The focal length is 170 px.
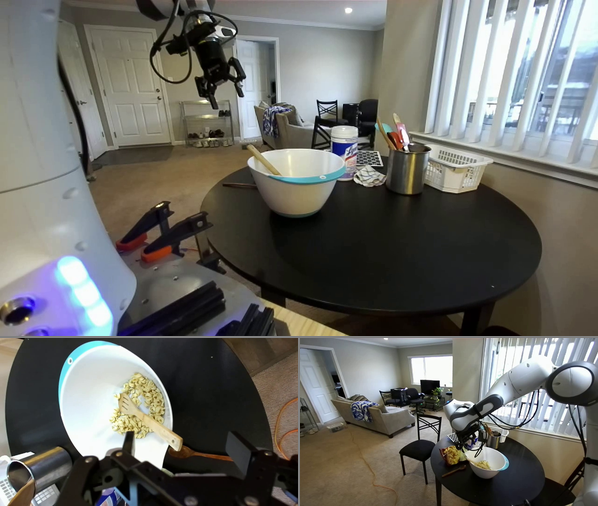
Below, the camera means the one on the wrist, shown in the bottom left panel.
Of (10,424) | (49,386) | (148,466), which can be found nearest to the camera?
(148,466)

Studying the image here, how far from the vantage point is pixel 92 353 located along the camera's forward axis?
1.201 ft

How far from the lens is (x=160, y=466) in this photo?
36.1 centimetres

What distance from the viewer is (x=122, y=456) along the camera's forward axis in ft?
0.370

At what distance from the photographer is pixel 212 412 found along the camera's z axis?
0.451 meters

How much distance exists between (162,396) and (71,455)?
46.6cm

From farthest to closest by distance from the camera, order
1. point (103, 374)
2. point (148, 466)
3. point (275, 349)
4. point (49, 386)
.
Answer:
1. point (275, 349)
2. point (49, 386)
3. point (103, 374)
4. point (148, 466)

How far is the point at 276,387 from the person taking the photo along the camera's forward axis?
1068 mm

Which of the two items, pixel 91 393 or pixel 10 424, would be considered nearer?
pixel 91 393

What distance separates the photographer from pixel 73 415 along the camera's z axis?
0.448 meters

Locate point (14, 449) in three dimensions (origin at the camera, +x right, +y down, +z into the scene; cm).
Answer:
(-65.7, 13.3, 83.0)

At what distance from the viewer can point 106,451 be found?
47.3 cm

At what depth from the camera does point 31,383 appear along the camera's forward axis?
69.2 centimetres

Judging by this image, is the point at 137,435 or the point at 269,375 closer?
the point at 137,435

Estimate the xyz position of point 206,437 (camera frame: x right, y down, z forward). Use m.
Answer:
(0.154, 0.041, 0.466)

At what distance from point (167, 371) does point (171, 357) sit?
0.037 metres

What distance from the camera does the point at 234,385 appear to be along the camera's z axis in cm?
42.1

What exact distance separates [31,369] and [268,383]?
4.209 ft

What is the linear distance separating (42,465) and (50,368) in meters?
0.351

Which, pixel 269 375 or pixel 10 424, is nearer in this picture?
pixel 10 424

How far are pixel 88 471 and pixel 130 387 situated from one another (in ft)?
1.444

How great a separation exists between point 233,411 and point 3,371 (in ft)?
4.404

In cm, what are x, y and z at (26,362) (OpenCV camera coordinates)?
(-48.7, -23.5, 67.6)
